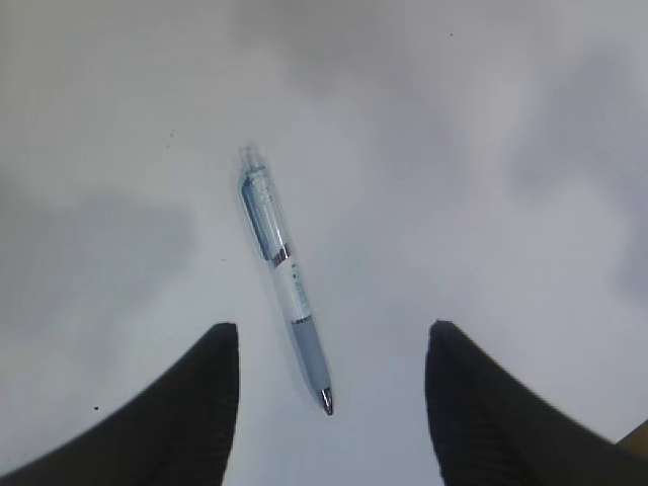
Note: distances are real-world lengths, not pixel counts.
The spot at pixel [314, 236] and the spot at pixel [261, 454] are 121 mm apart.
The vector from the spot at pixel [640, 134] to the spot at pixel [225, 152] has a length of 241 mm.
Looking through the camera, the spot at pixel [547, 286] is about 290 mm away.
